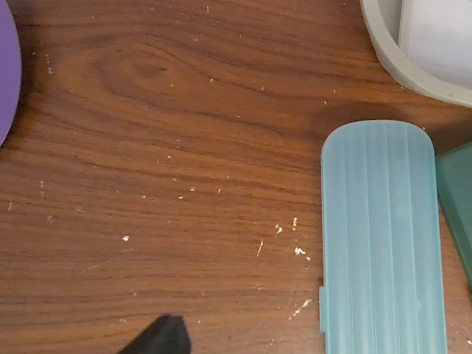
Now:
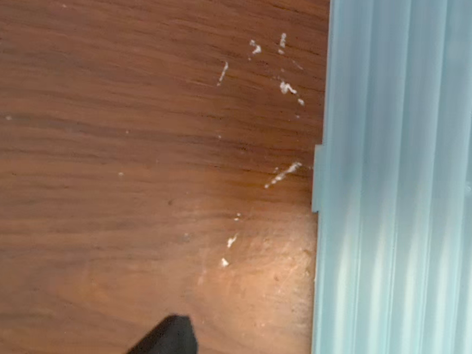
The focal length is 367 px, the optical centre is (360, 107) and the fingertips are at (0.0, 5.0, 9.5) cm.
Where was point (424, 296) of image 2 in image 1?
out of view
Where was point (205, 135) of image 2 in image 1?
[250, 289]
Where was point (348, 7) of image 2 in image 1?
[332, 198]
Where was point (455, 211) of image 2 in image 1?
[412, 320]
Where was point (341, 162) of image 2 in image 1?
[336, 296]
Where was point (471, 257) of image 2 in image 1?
[428, 352]
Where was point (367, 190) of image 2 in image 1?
[353, 313]
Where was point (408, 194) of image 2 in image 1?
[379, 312]
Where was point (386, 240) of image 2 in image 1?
[369, 346]
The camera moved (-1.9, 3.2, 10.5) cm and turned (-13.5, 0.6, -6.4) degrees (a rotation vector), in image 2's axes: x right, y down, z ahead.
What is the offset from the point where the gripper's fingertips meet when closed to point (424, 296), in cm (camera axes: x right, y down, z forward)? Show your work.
Match in image 1: out of view, so can't triangulate
Depth by eye: about 14.8 cm
Right of the camera: about 2.6 cm
Down from the camera: about 7.1 cm
Offset = (right, down, depth) - fingertips = (2.6, 7.1, 14.8) - (0.0, 5.0, 9.5) = (2.6, 2.1, 5.3) cm
If I closed now, would that point be between the fingertips? no
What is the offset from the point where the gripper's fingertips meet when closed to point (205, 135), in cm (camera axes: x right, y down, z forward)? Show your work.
Match in image 1: (250, 289)
Lens distortion: small, but non-square pixels can throw off triangulation
Depth by eye: about 14.3 cm
Right of the camera = (x - centre x) * depth / focal length = (205 - 360) * 14.3 / 367 = -6.0 cm
Down from the camera = (y - centre y) * depth / focal length = (135 - 107) * 14.3 / 367 = 1.1 cm
Offset = (right, down, depth) - fingertips = (-6.0, 1.1, 14.3) - (0.0, 5.0, 9.5) = (-6.0, -3.9, 4.8) cm
If I closed now, would that point be between the fingertips? no
